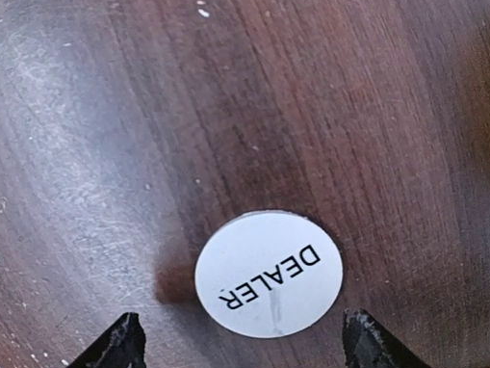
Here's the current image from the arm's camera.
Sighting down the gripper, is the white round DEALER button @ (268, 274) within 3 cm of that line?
yes
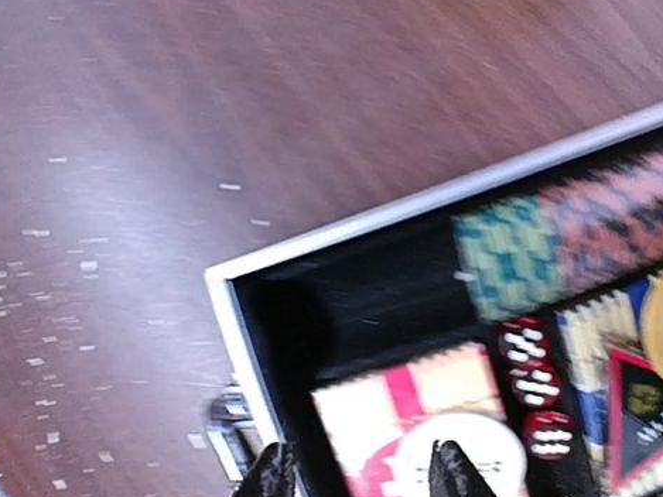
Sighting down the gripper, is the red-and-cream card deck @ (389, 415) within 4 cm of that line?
no
